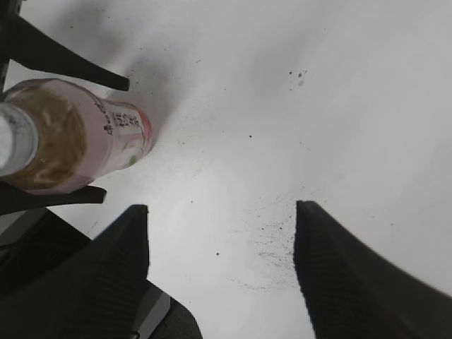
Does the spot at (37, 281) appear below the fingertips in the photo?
Yes.
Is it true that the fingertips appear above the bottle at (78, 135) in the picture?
No.
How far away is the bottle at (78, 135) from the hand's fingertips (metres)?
0.099 m.
